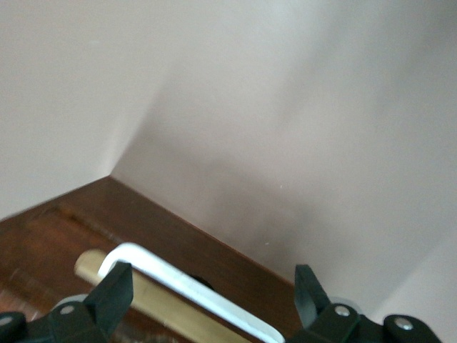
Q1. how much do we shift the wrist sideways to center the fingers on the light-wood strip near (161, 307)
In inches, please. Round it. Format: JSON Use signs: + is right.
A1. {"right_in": -2}

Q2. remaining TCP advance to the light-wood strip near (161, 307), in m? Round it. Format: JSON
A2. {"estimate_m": 0.05}

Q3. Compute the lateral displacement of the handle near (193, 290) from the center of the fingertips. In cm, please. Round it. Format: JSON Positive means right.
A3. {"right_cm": -2}

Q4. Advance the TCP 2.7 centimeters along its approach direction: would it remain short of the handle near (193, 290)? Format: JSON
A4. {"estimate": true}

